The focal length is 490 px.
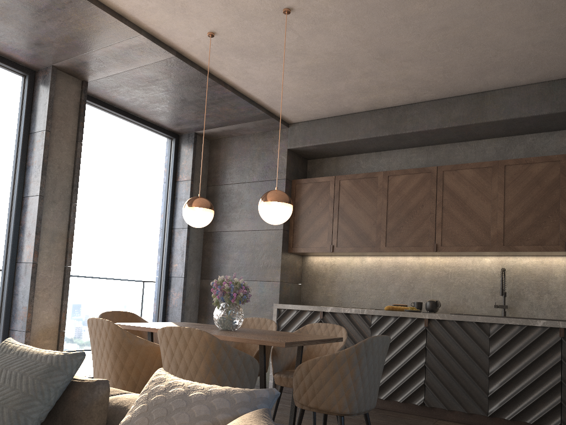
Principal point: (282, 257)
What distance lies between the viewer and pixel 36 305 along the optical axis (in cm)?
434

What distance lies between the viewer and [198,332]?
8.27ft

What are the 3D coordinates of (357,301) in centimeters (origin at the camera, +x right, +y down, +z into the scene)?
(85, 50, 556)

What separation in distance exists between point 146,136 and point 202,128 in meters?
0.66

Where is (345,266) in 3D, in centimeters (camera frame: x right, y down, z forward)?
(73, 11, 569)

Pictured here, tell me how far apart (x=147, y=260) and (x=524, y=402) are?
4.19 meters

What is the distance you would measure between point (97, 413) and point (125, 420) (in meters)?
0.23

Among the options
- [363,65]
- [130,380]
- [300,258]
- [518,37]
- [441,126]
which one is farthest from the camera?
[300,258]

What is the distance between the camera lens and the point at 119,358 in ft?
9.34

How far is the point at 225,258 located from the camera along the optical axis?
6018 millimetres

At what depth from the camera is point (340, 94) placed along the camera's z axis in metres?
4.84

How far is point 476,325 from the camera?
4317 mm

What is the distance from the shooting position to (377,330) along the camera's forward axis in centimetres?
483

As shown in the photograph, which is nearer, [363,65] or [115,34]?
[115,34]

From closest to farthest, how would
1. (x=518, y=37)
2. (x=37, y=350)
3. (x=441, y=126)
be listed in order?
(x=37, y=350) < (x=518, y=37) < (x=441, y=126)

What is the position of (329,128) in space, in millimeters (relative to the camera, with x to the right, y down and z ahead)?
(514, -1430, 5433)

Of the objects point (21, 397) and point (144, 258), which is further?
point (144, 258)

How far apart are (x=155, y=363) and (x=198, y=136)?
3.89 m

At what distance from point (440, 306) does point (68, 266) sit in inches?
143

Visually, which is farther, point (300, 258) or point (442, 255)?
point (300, 258)

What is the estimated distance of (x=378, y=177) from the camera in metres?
5.21

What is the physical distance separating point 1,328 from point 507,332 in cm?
443

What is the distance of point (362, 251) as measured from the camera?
5224mm
